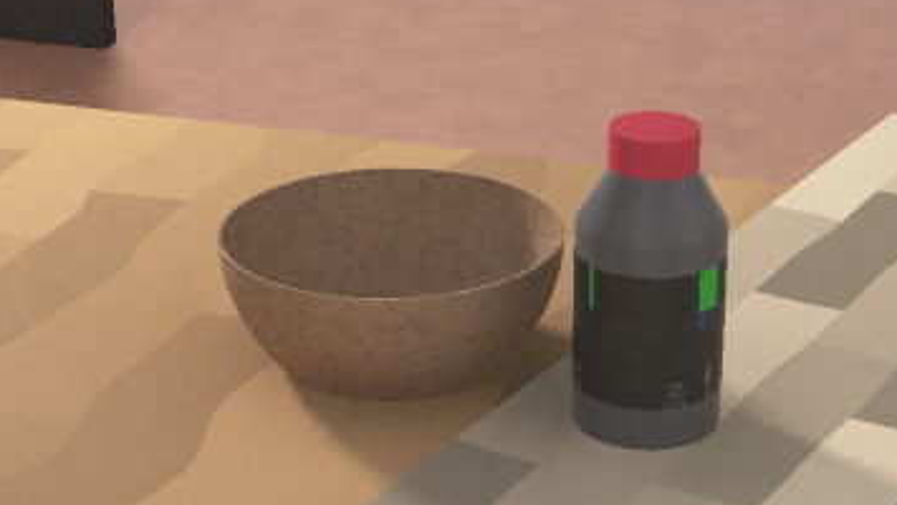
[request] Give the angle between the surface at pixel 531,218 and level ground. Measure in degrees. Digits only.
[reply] 83
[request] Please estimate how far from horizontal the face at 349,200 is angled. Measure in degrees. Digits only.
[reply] 80
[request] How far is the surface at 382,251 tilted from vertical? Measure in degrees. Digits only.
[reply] 28
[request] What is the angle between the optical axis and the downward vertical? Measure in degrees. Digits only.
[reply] 67
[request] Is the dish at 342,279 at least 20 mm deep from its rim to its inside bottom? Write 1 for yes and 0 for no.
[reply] 1
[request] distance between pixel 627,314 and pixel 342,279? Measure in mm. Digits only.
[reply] 161
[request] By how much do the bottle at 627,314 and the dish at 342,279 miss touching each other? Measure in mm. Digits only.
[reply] 16
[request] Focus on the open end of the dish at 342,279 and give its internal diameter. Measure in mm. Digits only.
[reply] 120
